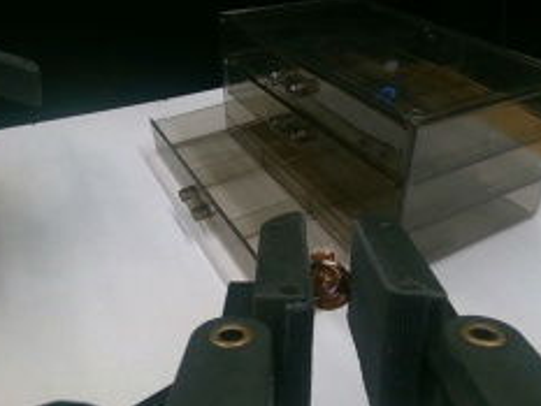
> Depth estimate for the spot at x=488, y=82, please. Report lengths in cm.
34.7 cm
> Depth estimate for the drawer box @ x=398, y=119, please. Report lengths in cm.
25.5 cm
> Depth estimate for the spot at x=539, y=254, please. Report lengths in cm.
32.4 cm
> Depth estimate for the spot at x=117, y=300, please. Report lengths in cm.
29.8 cm
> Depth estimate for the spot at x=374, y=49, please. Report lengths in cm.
43.0 cm
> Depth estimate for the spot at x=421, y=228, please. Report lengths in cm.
29.1 cm
